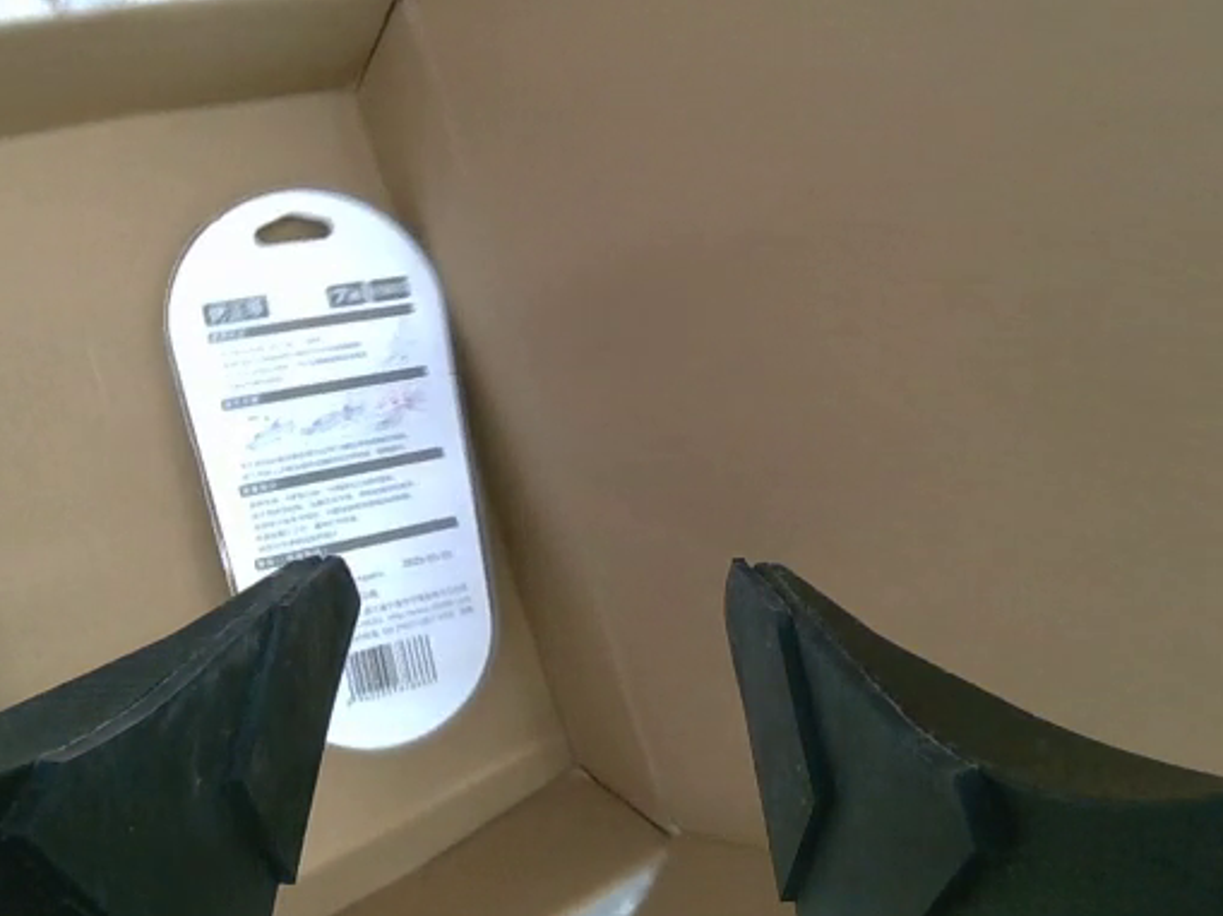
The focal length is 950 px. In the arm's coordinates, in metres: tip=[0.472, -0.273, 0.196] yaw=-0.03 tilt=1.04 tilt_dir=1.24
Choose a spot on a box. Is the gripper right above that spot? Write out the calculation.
Box: at (878, 224)
Going straight down, the gripper lands at: (317, 566)
Gap right in the image: about 0.066 m
Gap up in the image: about 0.066 m
Image right, in the arm's axes = (cos(yaw), sin(yaw)) = (cos(-0.03), sin(-0.03)) = (1.000, -0.030)
Image up, in the arm's axes = (-sin(yaw), cos(yaw)) = (0.030, 1.000)
Move = gap right * image right + gap up * image up = 0.066 * (1.000, -0.030) + 0.066 * (0.030, 1.000) = (0.068, 0.064) m
Target = tip + move = (0.472, -0.273) + (0.068, 0.064) = (0.540, -0.209) m
Distance to move = sqrt(0.068^2 + 0.064^2) = 0.093 m
Lined up (within 0.02 m)? 0.093 >= 0.02, so no
